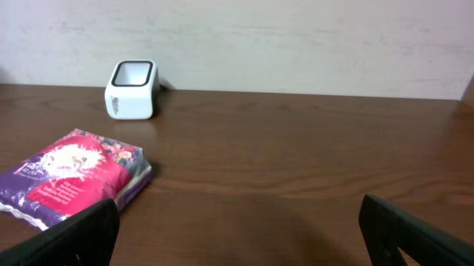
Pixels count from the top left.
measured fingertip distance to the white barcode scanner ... 17 inches
